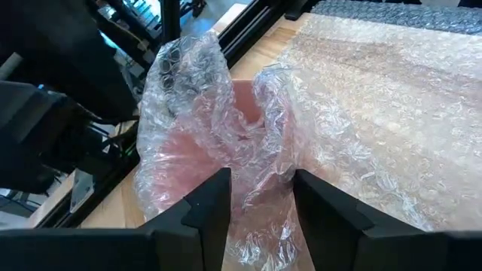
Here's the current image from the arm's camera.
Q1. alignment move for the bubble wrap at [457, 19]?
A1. Right 6.4 inches, then up 3.1 inches

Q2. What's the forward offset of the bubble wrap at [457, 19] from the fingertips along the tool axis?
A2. About 4.7 inches

